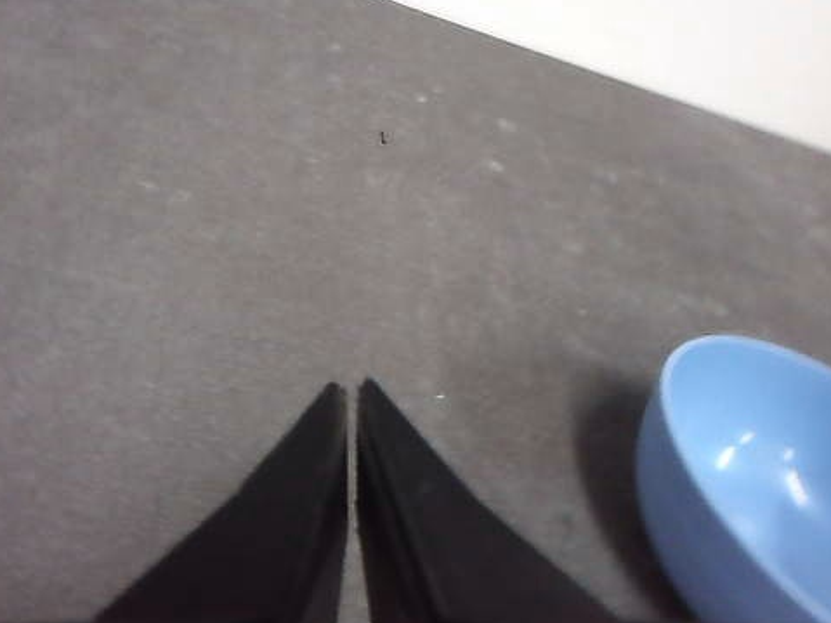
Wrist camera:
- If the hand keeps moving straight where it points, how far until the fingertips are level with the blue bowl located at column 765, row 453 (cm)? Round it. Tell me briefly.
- About 16 cm along the axis.
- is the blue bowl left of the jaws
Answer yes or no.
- No.
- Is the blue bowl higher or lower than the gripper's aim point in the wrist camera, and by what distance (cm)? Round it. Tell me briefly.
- Moving 13 cm down aligns it.
